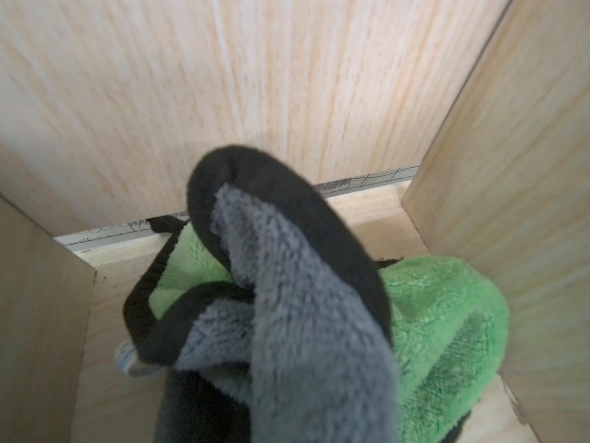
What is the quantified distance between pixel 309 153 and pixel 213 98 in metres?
0.044

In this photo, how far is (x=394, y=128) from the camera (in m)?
0.110

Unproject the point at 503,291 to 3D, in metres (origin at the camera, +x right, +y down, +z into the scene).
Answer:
(0.086, 0.027, 0.103)

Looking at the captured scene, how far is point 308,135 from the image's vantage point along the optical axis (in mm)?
101

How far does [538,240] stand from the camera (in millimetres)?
86

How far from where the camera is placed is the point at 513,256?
0.314 feet

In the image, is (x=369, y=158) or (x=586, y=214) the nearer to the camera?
(x=586, y=214)

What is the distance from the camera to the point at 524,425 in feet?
0.346

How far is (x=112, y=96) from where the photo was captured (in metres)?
0.072

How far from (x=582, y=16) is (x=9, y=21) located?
0.140 m

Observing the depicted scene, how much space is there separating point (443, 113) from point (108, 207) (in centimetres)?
15.0

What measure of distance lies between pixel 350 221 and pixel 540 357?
9.5 centimetres

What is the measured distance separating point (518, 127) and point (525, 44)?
23 millimetres

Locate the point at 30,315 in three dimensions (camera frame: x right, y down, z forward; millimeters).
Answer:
(-96, 32, 89)

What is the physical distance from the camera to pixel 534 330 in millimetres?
94

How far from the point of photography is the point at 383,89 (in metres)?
0.093

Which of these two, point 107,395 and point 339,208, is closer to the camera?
point 107,395

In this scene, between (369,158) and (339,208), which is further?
(339,208)

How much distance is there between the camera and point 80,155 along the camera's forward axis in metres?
0.083

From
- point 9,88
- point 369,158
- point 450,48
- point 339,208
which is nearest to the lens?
point 9,88

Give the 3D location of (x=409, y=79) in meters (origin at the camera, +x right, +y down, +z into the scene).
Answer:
(0.043, -0.050, 0.093)

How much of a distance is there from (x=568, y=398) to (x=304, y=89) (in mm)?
136

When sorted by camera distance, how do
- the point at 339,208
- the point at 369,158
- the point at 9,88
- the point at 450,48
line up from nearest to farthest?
the point at 9,88, the point at 450,48, the point at 369,158, the point at 339,208
